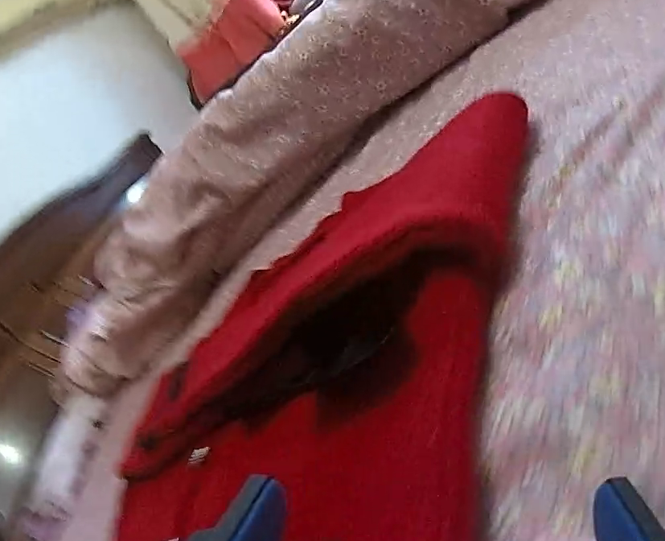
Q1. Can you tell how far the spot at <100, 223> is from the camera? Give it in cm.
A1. 187.3cm

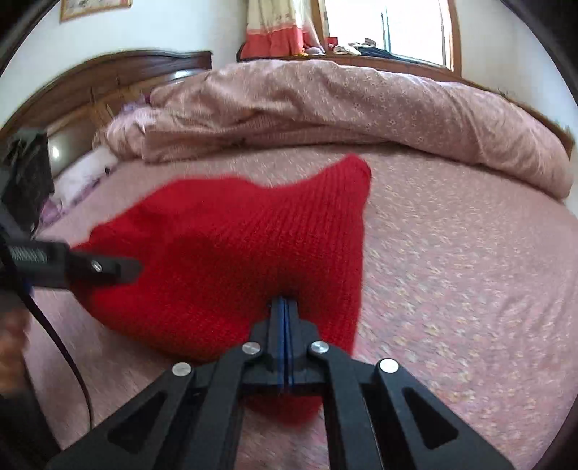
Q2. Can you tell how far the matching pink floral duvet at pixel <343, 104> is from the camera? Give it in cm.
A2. 32.7cm

